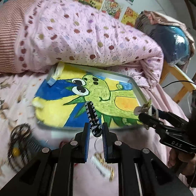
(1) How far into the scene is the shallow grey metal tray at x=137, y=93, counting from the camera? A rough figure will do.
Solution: Estimated at 38 centimeters.
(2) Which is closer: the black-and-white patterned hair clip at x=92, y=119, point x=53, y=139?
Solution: The nearer one is the black-and-white patterned hair clip at x=92, y=119.
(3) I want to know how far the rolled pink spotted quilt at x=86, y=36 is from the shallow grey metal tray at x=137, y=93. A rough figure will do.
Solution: I'd say 30 centimeters.
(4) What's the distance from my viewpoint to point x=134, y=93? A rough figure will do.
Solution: 39 centimeters or so.
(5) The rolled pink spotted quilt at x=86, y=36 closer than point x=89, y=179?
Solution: no
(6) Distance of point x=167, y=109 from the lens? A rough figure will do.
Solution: That's 36 centimeters.
